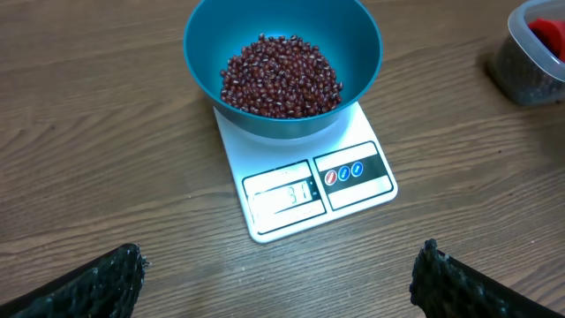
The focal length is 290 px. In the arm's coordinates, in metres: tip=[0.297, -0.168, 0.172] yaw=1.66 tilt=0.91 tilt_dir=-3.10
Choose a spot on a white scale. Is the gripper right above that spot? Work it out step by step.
White scale: at (312, 177)
Going straight down, the gripper lands at: (269, 285)
Error right in the picture ≈ 0.039 m
Error up in the picture ≈ 0.096 m
Picture right, in the arm's axes = (cos(yaw), sin(yaw)) = (cos(1.66), sin(1.66)) = (-0.089, 0.996)
Picture up, in the arm's axes = (-sin(yaw), cos(yaw)) = (-0.996, -0.089)
Move = error right · picture right + error up · picture up = 0.039 · (-0.089, 0.996) + 0.096 · (-0.996, -0.089) = (-0.099, 0.030) m
New position = tip + move = (0.297, -0.168) + (-0.099, 0.030) = (0.198, -0.138) m
Length of the move = √((-0.099)² + 0.030²) = 0.103 m
Lined up (within 0.02 m)? 0.103 ≥ 0.02, so no
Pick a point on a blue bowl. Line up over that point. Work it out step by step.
Blue bowl: at (334, 23)
Going straight down, the gripper lands at: (269, 285)
Error right in the picture ≈ 0.057 m
Error up in the picture ≈ 0.241 m
Picture right, in the arm's axes = (cos(yaw), sin(yaw)) = (cos(1.66), sin(1.66)) = (-0.089, 0.996)
Picture up, in the arm's axes = (-sin(yaw), cos(yaw)) = (-0.996, -0.089)
Move = error right · picture right + error up · picture up = 0.057 · (-0.089, 0.996) + 0.241 · (-0.996, -0.089) = (-0.245, 0.035) m
New position = tip + move = (0.297, -0.168) + (-0.245, 0.035) = (0.052, -0.133) m
Length of the move = √((-0.245)² + 0.035²) = 0.247 m
Lined up already (within 0.02 m)? 0.247 ≥ 0.02, so no
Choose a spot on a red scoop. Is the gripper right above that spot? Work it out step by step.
Red scoop: at (548, 29)
Going straight down, the gripper lands at: (269, 285)
Error right in the picture ≈ 0.318 m
Error up in the picture ≈ 0.277 m
Picture right, in the arm's axes = (cos(yaw), sin(yaw)) = (cos(1.66), sin(1.66)) = (-0.089, 0.996)
Picture up, in the arm's axes = (-sin(yaw), cos(yaw)) = (-0.996, -0.089)
Move = error right · picture right + error up · picture up = 0.318 · (-0.089, 0.996) + 0.277 · (-0.996, -0.089) = (-0.304, 0.292) m
New position = tip + move = (0.297, -0.168) + (-0.304, 0.292) = (-0.007, 0.124) m
Length of the move = √((-0.304)² + 0.292²) = 0.422 m
Lined up (within 0.02 m)? 0.422 ≥ 0.02, so no
